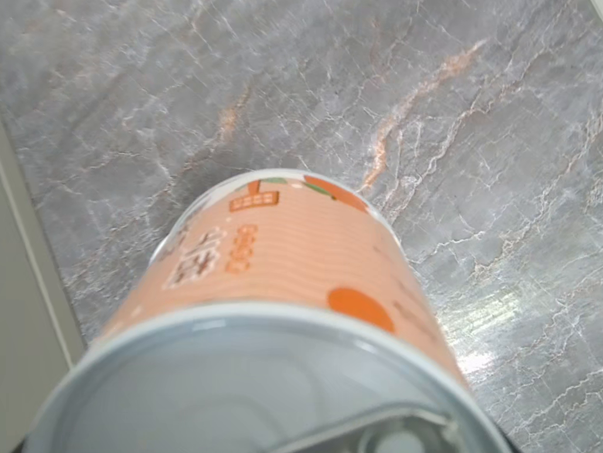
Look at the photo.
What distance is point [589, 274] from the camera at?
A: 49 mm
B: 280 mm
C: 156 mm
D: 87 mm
B
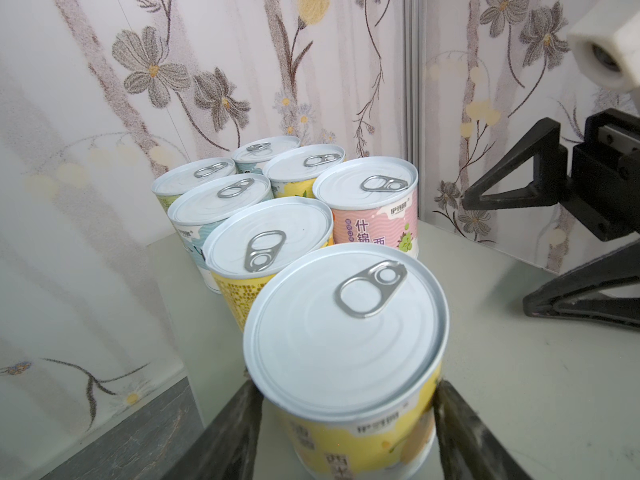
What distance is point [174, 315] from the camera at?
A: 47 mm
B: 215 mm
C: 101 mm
B
